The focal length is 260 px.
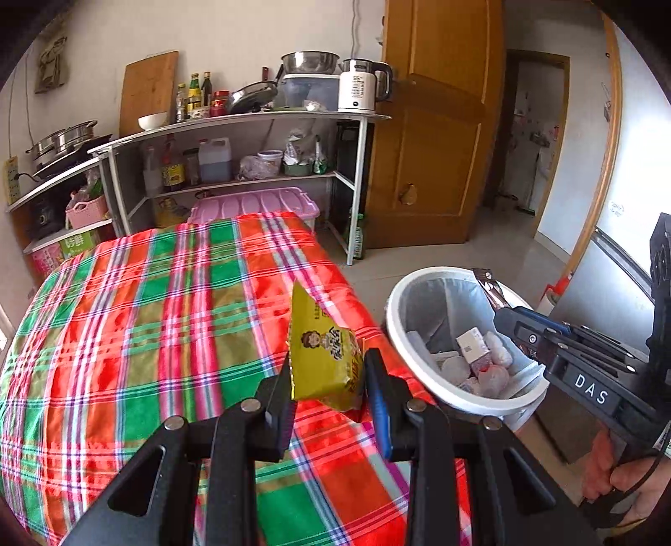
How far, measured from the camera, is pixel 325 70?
0.84 metres

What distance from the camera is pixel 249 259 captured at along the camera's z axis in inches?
14.25

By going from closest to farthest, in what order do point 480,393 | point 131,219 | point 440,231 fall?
point 480,393
point 131,219
point 440,231

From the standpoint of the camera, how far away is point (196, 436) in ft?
0.21

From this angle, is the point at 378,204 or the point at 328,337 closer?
the point at 328,337

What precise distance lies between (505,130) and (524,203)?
1128 mm

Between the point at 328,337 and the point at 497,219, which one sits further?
the point at 497,219

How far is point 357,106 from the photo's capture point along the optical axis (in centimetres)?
78.7

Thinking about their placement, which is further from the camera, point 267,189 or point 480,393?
point 267,189

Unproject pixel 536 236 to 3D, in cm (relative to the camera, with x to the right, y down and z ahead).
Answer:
(199.3, -51.5, 189.9)

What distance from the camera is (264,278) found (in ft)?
1.08

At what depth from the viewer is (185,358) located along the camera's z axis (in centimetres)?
22.2

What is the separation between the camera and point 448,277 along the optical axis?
0.38 metres

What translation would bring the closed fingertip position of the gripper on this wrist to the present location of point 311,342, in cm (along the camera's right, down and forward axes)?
(-0.7, -1.6, -4.2)

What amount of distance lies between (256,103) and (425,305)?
0.97 metres

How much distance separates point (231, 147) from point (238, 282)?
1119 millimetres

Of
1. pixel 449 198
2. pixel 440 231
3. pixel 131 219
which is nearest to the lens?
pixel 131 219

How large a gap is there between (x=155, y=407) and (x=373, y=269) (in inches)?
46.32

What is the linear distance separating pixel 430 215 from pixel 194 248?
1.32 metres

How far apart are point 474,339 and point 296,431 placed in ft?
0.91

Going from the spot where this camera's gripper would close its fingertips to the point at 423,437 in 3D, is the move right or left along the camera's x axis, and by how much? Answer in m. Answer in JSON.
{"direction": "right", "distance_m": 0.026}

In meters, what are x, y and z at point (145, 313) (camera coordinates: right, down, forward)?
(-0.232, 0.031, 0.261)

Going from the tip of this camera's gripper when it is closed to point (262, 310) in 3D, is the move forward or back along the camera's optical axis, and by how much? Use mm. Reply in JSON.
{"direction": "forward", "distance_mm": 152}

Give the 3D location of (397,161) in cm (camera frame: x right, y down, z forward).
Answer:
(32.1, -62.2, 112.9)

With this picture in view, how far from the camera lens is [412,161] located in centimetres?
114.3

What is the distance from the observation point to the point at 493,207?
2460 millimetres

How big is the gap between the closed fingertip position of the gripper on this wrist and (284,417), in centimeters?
6.0
